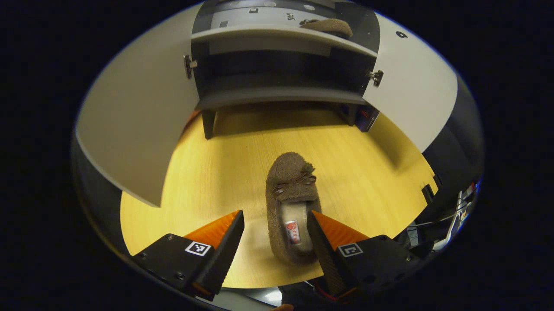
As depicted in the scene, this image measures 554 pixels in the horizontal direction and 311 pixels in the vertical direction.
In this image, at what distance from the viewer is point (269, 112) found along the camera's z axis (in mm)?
459

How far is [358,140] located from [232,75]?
517mm

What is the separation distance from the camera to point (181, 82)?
15.9 cm

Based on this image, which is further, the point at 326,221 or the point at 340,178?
the point at 340,178

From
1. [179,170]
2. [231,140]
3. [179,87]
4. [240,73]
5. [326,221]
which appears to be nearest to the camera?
[326,221]

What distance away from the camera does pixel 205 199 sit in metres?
0.241

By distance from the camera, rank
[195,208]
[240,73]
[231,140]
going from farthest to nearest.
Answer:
1. [240,73]
2. [231,140]
3. [195,208]

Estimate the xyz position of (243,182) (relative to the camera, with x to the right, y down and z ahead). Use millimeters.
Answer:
(-70, 59, 276)

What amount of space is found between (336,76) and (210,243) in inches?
24.09

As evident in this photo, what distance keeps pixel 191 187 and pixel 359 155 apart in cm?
44.7

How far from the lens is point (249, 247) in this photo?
192 mm

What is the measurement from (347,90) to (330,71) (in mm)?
151

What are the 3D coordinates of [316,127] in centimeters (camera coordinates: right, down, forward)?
(12.4, -10.9, 41.8)

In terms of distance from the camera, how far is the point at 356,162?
33.3 centimetres

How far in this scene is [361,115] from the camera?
0.396 metres

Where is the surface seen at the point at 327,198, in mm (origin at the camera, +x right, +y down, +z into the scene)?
(102, 95, 259)

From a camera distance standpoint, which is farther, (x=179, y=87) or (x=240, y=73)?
(x=240, y=73)

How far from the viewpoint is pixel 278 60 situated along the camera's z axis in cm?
41.0

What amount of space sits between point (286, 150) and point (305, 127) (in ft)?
0.419

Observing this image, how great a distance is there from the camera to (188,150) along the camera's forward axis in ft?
1.058

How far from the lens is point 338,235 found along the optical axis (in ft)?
0.288

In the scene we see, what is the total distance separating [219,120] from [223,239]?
0.420m

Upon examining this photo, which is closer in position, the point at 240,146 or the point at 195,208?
the point at 195,208
